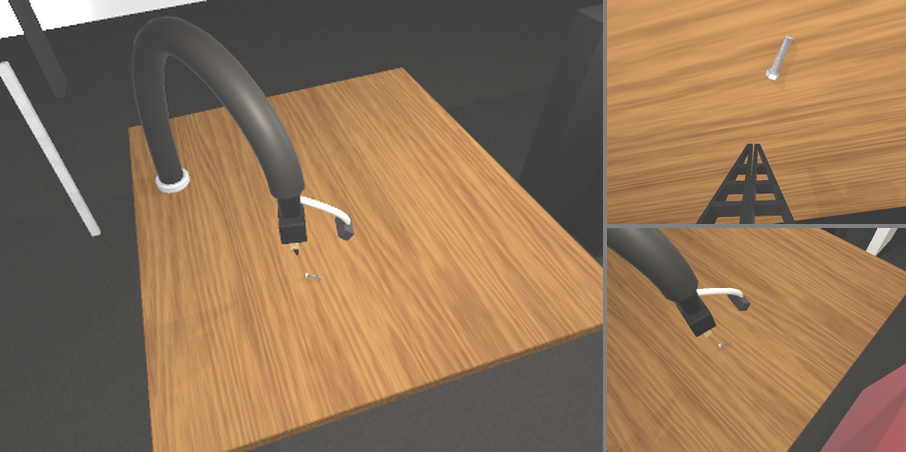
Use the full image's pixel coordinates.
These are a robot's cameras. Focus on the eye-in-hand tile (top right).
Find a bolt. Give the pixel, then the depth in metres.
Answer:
(779, 58), 0.133 metres

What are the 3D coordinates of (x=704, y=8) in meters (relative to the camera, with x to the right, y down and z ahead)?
(-0.035, -0.070, 0.120)

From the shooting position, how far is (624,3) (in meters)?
0.121

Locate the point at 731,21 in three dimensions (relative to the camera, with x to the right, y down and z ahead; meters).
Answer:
(-0.017, -0.064, 0.124)

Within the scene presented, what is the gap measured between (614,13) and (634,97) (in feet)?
0.242

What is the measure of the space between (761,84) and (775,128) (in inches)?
2.30

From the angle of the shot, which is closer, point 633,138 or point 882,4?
point 882,4

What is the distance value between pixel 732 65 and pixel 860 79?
113 millimetres

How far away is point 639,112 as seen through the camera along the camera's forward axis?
18.7cm

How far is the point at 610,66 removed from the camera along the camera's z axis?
154 mm

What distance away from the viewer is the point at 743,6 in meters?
0.117

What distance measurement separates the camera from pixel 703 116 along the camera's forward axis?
0.187m

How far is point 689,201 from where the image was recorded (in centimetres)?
32.2

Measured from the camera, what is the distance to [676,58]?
0.477 ft

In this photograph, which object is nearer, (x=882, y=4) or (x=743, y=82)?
(x=882, y=4)

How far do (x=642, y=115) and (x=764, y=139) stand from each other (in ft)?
0.412

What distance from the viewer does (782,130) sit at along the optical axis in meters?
0.198
